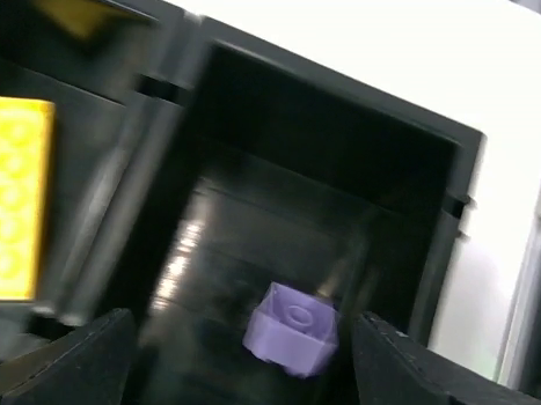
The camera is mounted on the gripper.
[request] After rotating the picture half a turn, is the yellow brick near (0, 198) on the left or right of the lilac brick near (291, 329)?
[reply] right
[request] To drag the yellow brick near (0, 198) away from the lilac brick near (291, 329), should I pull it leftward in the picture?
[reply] yes
